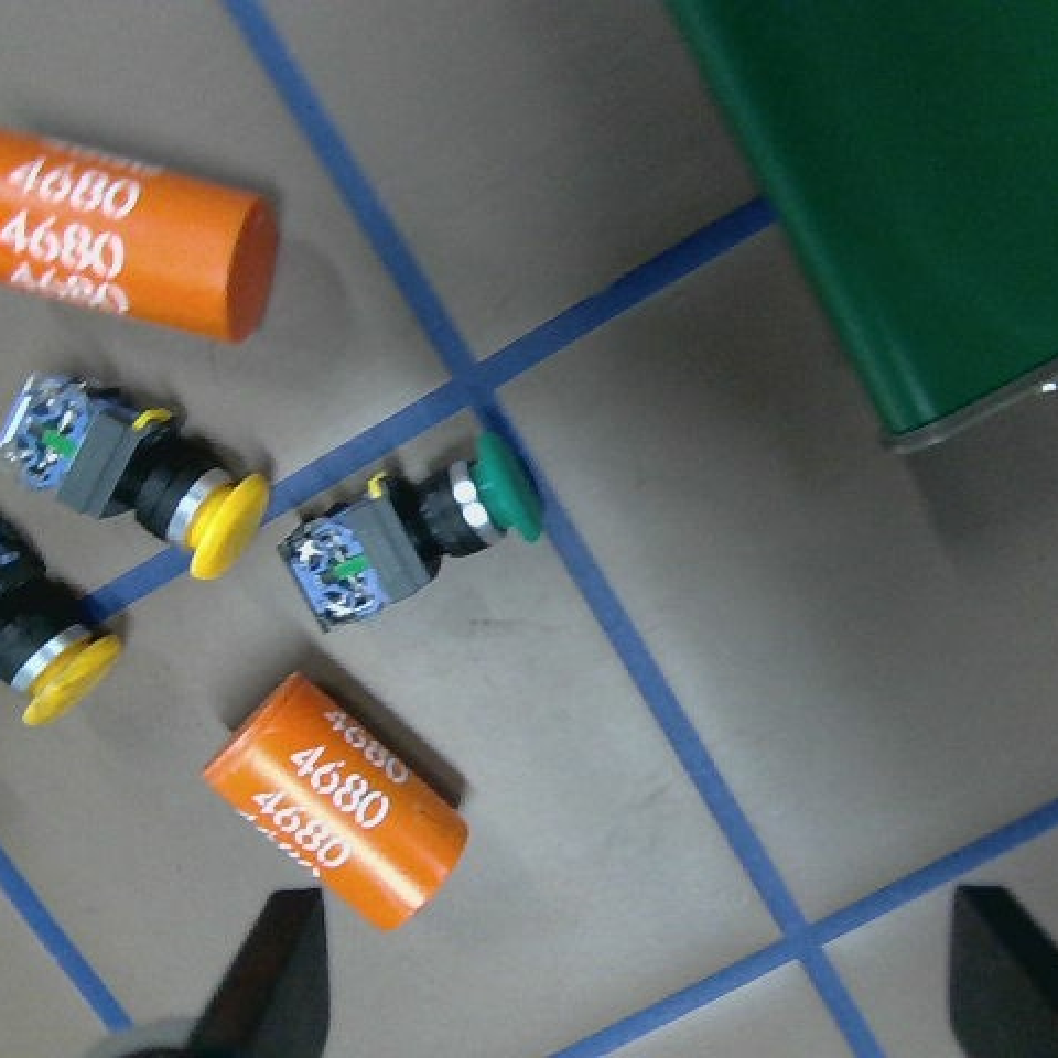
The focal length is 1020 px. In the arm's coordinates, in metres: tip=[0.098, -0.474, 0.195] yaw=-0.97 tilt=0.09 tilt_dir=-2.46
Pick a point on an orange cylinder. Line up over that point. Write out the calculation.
Orange cylinder: pixel (56, 219)
Going straight down, the gripper lands at: (594, 587)
Gap right in the picture ≈ -0.152 m
Gap up in the picture ≈ 0.118 m
Picture right, in the arm's axes = (cos(yaw), sin(yaw)) = (cos(-0.97), sin(-0.97)) = (0.565, -0.825)
Picture up, in the arm's axes = (-sin(yaw), cos(yaw)) = (0.825, 0.565)
Move = gap right × picture right + gap up × picture up = -0.152 × (0.565, -0.825) + 0.118 × (0.825, 0.565) = (0.011, 0.192) m
Goal = tip + move = (0.098, -0.474) + (0.011, 0.192) = (0.109, -0.282) m
Length of the move = √(0.011² + 0.192²) = 0.192 m
Already lined up (within 0.02 m)? 0.192 ≥ 0.02, so no
